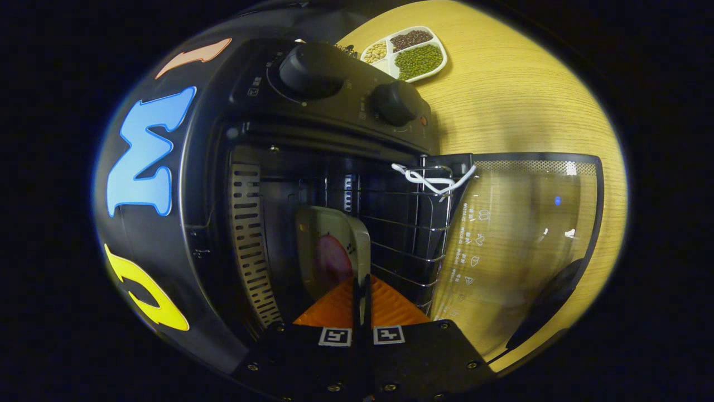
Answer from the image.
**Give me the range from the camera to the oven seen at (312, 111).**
7.1 cm

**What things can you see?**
I can see a black oven with its glass door open, a wire rack with a white tie on it, a pale dish inside, a divided dish of beans or grains, colourful letters, and a gripper with orange fingers.

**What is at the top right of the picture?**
It's a white divided dish holding what look like different beans or grains.

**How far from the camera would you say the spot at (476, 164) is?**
10.0 cm

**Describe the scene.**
A gripper with orange fingers reaches into an open black oven on a wood-grain surface, close to a pale dish with something reddish on it. The oven's glass door hangs open, with a wire rack and a white tie beside it. A divided dish of beans or grains sits beyond the oven's knobs, and colourful letters stand out on a black surface to the left.

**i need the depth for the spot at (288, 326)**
6.0 cm

